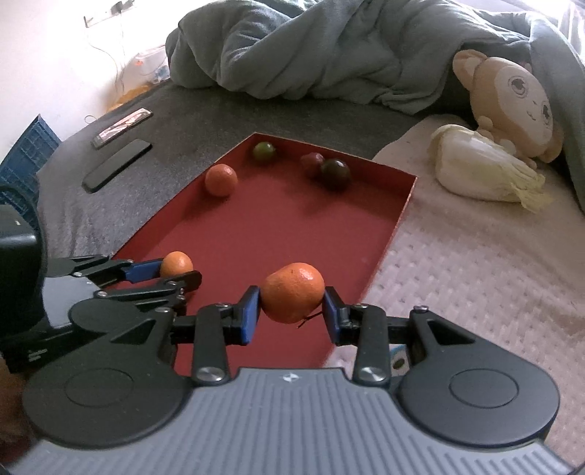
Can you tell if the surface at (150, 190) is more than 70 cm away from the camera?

No

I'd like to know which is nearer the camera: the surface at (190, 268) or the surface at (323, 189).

surface at (190, 268)

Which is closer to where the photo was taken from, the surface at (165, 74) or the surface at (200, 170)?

surface at (200, 170)

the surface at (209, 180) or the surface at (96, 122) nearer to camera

surface at (209, 180)

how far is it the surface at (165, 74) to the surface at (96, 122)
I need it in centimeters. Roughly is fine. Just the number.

86

